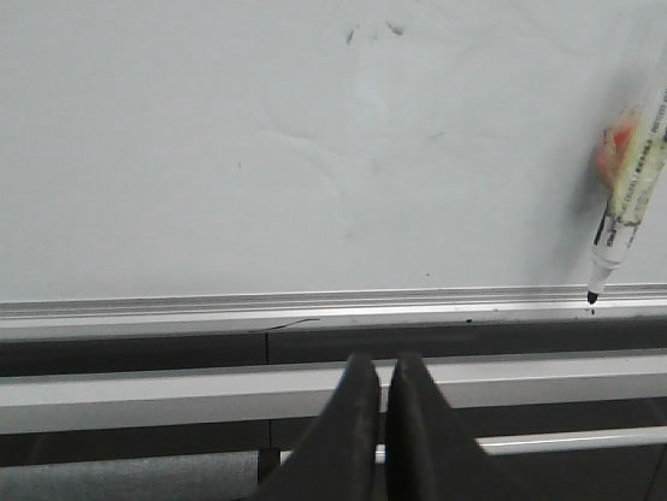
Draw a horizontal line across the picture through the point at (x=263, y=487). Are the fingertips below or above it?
In the picture, the fingertips are above the point at (x=263, y=487).

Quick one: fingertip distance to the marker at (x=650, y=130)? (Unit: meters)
The gap is 0.177m.

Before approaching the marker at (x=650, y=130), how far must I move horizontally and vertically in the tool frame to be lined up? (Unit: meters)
Move the gripper 0.108m to the right and 0.024m up.

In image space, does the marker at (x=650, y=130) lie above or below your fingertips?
In the camera image, the marker at (x=650, y=130) is above the fingertips.

